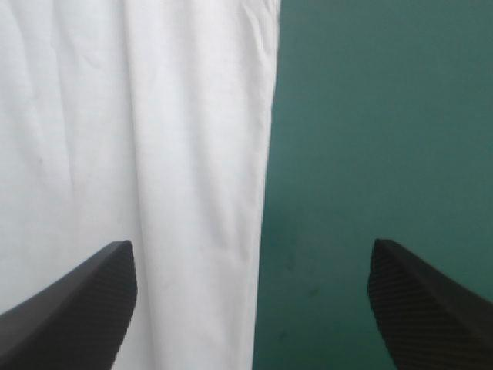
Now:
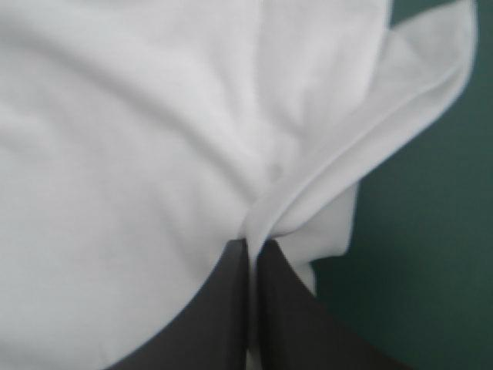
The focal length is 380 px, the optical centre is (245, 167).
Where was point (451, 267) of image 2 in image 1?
[357, 193]
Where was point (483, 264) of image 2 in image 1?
[378, 192]
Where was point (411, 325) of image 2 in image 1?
[327, 232]
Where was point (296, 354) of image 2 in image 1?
on the gripper
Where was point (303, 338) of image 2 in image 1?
on the gripper
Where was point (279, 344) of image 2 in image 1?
on the gripper
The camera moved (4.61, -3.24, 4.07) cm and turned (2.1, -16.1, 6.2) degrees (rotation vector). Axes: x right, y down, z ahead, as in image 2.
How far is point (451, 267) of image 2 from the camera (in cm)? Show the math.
Match in image 1: (357, 193)
Lens distortion: small
With the camera's turn undone = (357, 193) rotated by (-2.1, 16.1, -6.2) degrees = (491, 191)
Shift in y = 191 - 267 = -76 px
Pixels from centre = 191 - 167 = 24 px
Depth = (focal length · move down - pixels from centre · move ahead) / shift = (380 · (-3.24) - 24 · 4.07) / (-76) = (-1231.2 - 97.68) / (-76) = -1328.88 / (-76) = 17.5 cm
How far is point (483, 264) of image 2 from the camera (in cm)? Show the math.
Match in image 1: (378, 192)
Lens distortion: small
With the camera's turn undone = (378, 192) rotated by (-2.1, 16.1, -6.2) degrees = (519, 188)
Shift in y = 188 - 264 = -76 px
Pixels from centre = 188 - 167 = 21 px
Depth = (focal length · move down - pixels from centre · move ahead) / shift = (380 · (-3.24) - 21 · 4.07) / (-76) = (-1231.2 - 85.47) / (-76) = -1316.67 / (-76) = 17.3 cm
